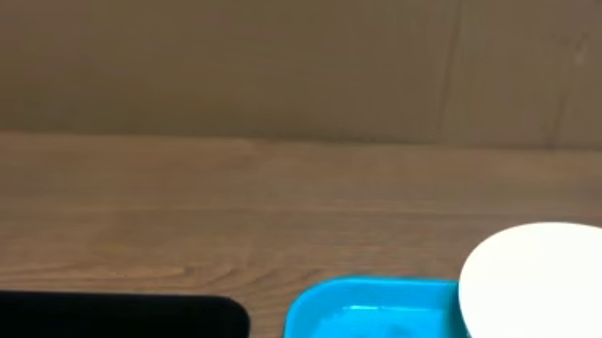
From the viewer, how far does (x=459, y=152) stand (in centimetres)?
59.9

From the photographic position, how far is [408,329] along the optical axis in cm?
33.5

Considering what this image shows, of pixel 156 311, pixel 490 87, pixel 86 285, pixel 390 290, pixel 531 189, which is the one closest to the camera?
pixel 156 311

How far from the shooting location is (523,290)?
1.135ft

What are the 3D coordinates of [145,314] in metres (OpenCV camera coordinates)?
(-0.090, 0.085, 0.304)

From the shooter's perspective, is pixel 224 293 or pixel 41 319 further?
pixel 224 293

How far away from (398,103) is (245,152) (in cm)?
18.2

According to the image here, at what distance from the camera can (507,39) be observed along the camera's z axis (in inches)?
22.01

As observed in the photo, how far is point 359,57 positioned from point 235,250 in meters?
0.27

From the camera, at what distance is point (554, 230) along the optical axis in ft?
1.23

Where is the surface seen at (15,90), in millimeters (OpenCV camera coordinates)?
(-321, -87, 619)

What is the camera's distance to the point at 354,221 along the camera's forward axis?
461 millimetres

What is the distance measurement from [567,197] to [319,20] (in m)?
0.31

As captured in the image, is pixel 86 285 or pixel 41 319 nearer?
pixel 41 319

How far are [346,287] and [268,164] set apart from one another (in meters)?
0.23

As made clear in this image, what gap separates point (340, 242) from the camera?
0.43 meters

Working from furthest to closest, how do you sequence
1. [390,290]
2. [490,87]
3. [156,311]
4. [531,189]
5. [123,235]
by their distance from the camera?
[490,87] → [531,189] → [123,235] → [390,290] → [156,311]

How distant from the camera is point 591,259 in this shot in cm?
36.1

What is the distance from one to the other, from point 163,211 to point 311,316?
0.20 metres

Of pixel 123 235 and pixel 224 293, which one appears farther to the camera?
pixel 123 235

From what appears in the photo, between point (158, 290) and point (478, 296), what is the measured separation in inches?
8.70

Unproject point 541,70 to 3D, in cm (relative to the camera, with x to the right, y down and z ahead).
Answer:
(26.8, -11.0, 57.3)

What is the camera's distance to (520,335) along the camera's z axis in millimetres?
316
